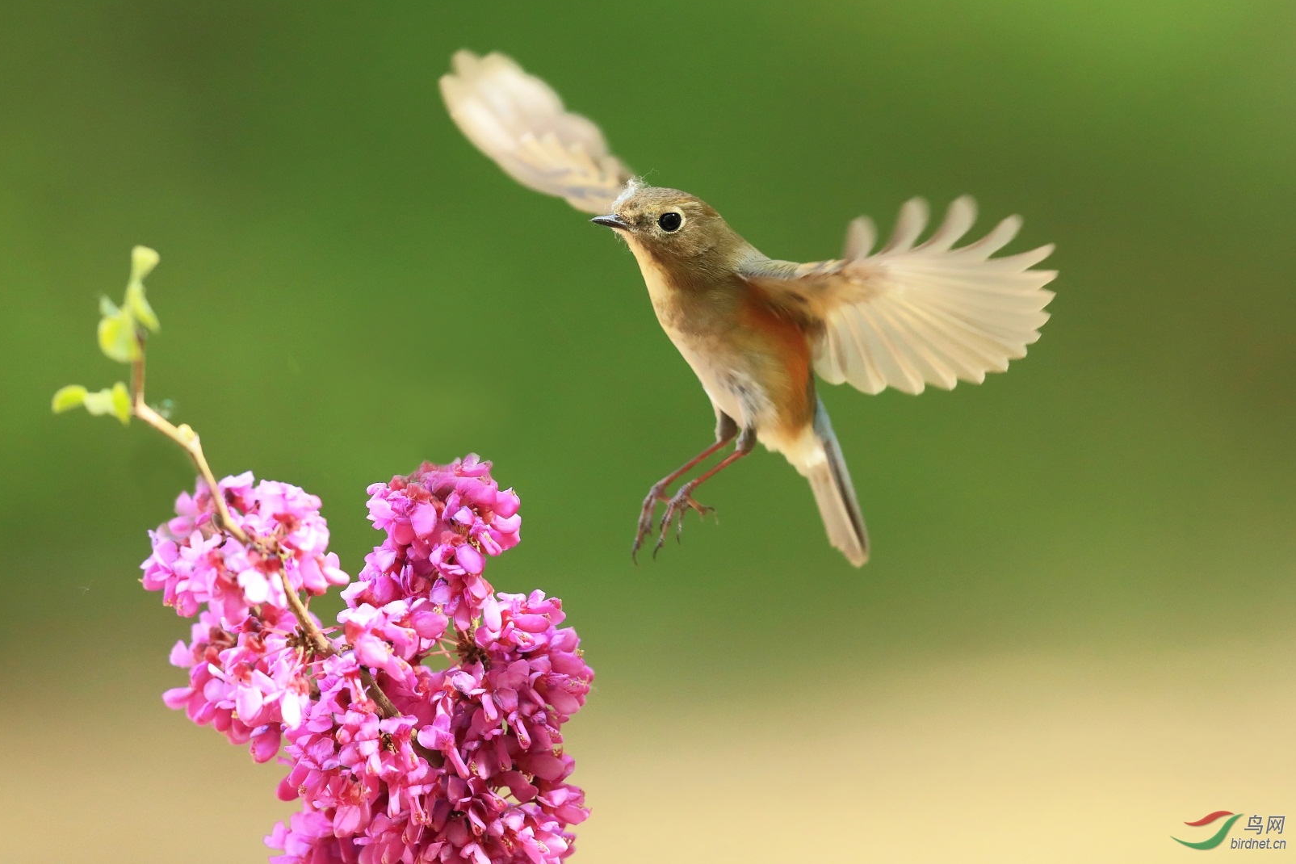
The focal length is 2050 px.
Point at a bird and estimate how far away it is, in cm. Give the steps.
Pixel: (772, 299)
Endpoints: (445, 102), (951, 387)
Size in the image = √((951 - 445)² + (387 - 102)²) = 581 px
True size ≈ 16.8 cm
Distance = focal length · true size / size in the image = 2050 · 16.8 / 581 = 59.3 cm
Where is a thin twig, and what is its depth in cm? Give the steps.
Pixel: (241, 533)
Endpoints: (130, 367), (437, 766)
Size in the image = √((437 - 130)² + (766 - 367)²) = 503 px
True size ≈ 11.3 cm
Distance = focal length · true size / size in the image = 2050 · 11.3 / 503 = 46.1 cm
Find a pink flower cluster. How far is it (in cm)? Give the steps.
Pixel: (242, 605)
Endpoints: (242, 476), (242, 743)
Size in the image = 743 - 476 = 267 px
True size ≈ 6.2 cm
Distance = focal length · true size / size in the image = 2050 · 6.2 / 267 = 47.6 cm
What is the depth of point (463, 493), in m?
0.518
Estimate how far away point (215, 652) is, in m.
0.492
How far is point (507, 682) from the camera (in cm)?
51.4
